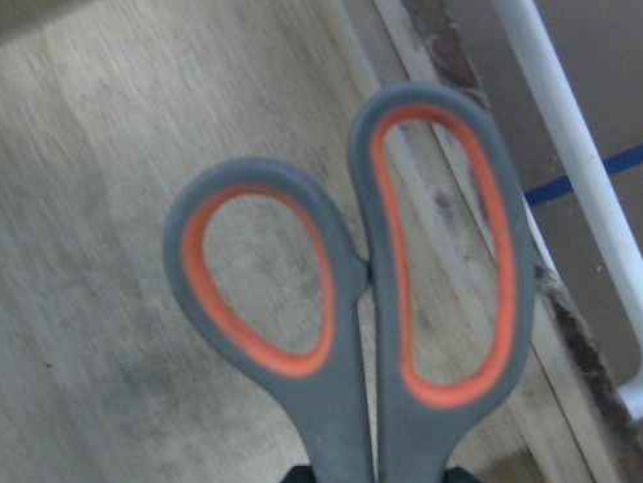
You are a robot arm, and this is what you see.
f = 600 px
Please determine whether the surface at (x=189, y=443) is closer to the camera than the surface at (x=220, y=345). No
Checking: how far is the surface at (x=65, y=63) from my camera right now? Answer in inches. 9.0 inches
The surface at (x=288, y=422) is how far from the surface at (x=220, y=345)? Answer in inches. 4.4 inches
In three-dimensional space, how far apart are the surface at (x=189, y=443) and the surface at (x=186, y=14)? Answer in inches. 6.5 inches
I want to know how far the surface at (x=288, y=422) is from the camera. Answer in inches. 9.3 inches
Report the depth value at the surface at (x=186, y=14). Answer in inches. 9.0 inches
